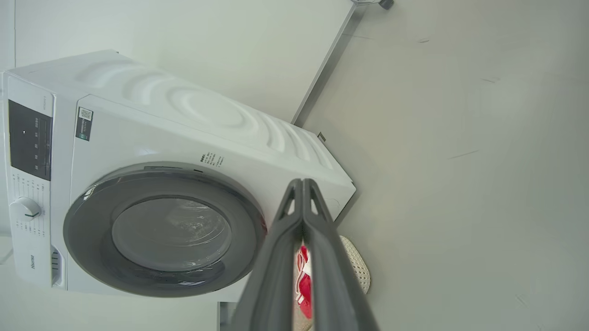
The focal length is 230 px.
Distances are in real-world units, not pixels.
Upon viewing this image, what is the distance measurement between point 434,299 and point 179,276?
2.080 ft

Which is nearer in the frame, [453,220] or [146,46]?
[453,220]

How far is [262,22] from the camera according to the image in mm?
881

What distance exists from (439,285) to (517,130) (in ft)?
1.011

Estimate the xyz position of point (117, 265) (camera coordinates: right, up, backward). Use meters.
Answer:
(-0.450, -0.210, -0.566)

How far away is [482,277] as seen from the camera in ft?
1.170

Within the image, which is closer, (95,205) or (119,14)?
(95,205)

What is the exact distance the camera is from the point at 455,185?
1.467 feet

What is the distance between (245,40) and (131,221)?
2.582ft

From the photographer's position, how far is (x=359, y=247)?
0.624 m

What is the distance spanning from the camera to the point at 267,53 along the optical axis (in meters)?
0.947

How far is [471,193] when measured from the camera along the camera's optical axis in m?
0.415

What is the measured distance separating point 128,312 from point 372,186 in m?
1.390

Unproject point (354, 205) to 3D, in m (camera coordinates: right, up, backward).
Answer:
(0.186, -0.066, -0.699)

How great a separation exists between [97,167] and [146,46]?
2.057 ft

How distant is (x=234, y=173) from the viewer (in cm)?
53.4

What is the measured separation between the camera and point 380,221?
587 mm

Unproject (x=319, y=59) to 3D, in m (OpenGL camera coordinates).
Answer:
(0.114, 0.563, -1.011)

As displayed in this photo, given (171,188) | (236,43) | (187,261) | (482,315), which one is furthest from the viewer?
(236,43)

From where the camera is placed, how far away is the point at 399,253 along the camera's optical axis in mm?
508

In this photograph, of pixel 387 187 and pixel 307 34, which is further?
pixel 307 34

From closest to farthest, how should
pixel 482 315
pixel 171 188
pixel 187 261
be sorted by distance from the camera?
pixel 482 315 → pixel 171 188 → pixel 187 261

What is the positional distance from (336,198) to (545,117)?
45.5cm
